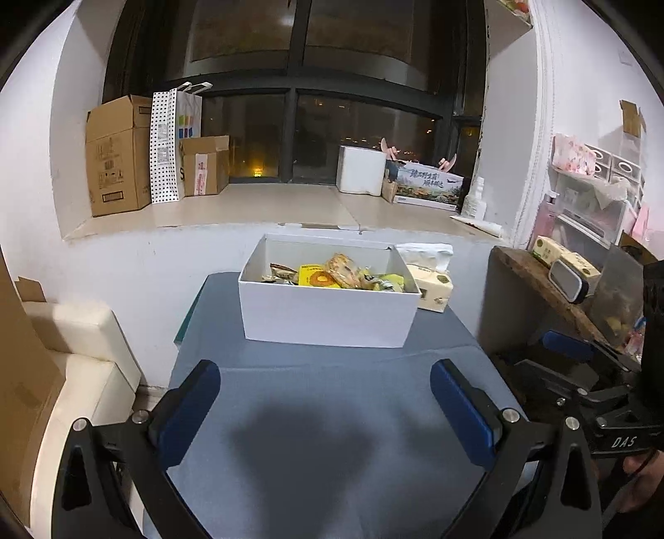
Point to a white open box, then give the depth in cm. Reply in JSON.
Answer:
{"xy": [327, 312], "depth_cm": 39.6}

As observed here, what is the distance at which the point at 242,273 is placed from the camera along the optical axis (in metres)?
0.39

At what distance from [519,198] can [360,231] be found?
1.883 ft

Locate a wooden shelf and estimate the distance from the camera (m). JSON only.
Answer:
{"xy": [539, 282], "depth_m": 0.509}

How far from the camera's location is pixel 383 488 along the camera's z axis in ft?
0.76

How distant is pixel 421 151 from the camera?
1.03 meters

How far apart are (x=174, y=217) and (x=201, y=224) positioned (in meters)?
0.12

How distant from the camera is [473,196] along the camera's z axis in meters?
0.80

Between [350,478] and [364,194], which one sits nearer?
[350,478]

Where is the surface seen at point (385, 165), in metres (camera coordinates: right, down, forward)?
(0.221, -0.467, 0.878)

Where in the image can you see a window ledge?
[265, 203]

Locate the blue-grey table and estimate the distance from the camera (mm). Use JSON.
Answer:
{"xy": [332, 414], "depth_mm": 322}

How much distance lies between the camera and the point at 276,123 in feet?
2.91

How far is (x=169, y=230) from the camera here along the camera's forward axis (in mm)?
524

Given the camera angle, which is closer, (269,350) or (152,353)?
(269,350)

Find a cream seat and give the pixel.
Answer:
(79, 356)

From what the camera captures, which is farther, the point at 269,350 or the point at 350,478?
the point at 269,350

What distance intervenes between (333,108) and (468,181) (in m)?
0.64

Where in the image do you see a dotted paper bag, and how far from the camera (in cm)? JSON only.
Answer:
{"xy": [165, 145], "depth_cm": 60.5}

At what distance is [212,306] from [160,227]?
253 millimetres

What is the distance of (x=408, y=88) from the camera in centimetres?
82.3

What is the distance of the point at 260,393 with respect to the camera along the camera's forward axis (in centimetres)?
33.9

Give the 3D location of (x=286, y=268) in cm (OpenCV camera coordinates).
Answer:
(-8.6, -3.9, 53.2)
